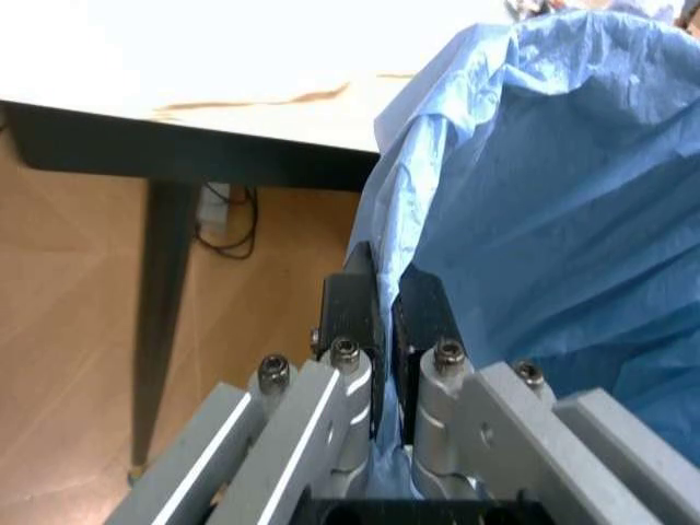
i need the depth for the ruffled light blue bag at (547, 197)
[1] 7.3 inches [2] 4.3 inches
1
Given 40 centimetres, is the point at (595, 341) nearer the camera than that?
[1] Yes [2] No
1
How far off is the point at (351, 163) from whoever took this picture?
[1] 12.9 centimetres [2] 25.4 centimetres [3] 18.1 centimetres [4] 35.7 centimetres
2
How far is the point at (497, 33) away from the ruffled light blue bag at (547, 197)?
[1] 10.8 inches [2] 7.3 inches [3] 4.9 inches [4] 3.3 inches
4
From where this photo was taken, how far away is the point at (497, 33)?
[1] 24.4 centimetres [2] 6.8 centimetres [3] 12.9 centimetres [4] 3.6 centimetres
3
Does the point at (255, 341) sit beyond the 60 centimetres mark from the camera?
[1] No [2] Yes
2
